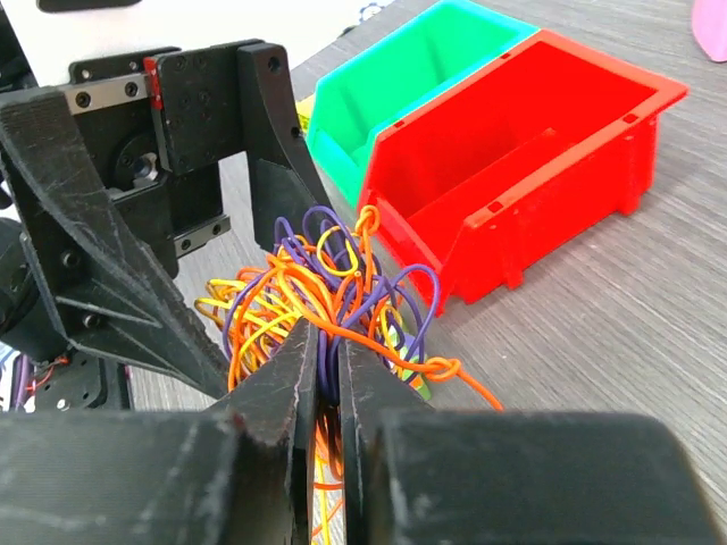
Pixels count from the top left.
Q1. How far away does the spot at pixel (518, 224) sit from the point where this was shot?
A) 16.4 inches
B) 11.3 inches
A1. B

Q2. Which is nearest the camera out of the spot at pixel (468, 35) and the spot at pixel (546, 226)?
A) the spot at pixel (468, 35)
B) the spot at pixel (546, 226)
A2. B

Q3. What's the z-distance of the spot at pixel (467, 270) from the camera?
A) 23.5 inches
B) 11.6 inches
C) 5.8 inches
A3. B

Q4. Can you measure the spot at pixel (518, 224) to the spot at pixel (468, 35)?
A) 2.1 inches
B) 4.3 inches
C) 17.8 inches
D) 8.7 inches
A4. D

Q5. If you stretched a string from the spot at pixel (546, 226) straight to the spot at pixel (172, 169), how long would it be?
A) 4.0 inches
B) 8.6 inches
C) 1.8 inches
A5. B

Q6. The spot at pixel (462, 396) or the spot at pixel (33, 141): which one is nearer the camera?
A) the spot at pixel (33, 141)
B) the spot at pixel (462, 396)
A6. A

